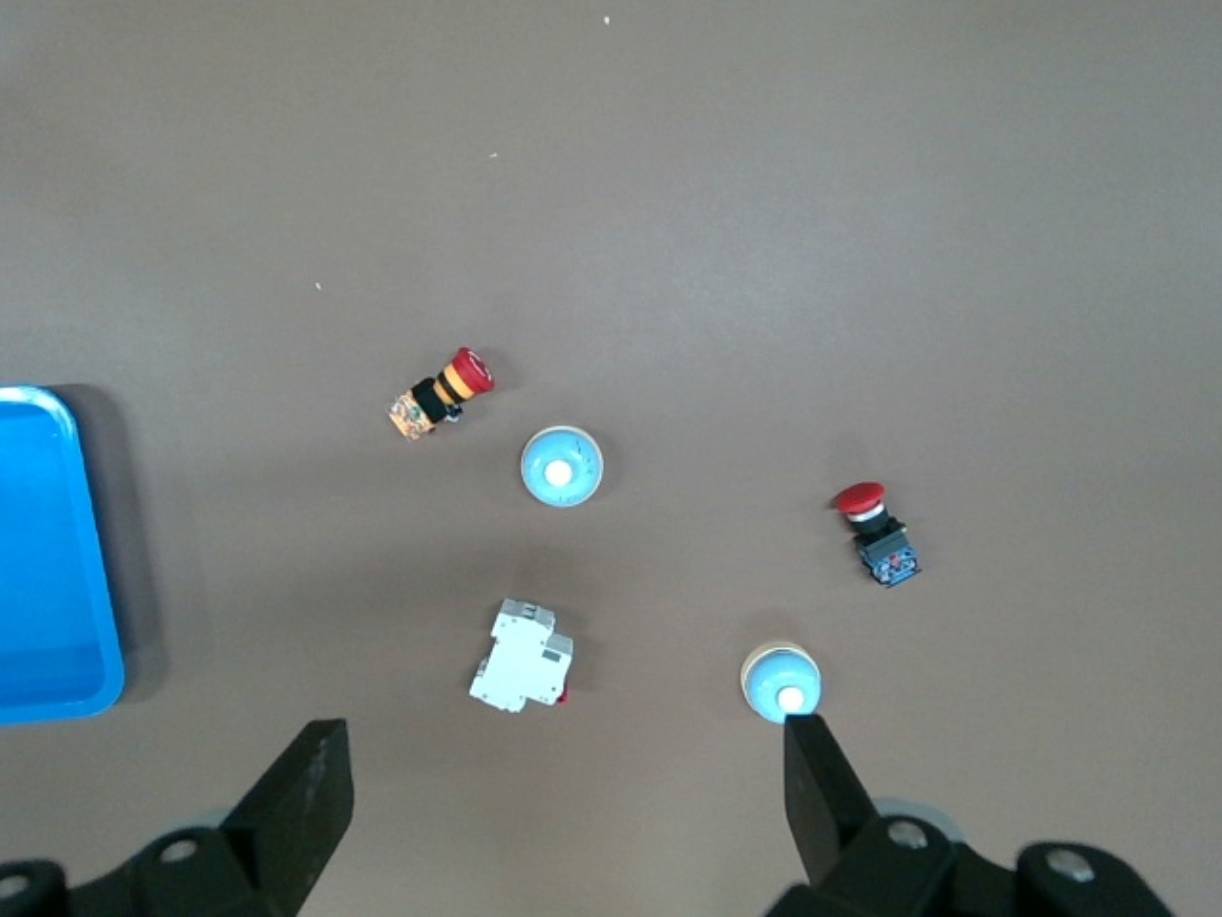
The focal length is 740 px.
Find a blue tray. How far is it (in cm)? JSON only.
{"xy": [62, 660], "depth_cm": 60.3}
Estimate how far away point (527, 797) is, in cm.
63.0
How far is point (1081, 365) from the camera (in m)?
0.578
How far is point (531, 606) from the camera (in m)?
0.597
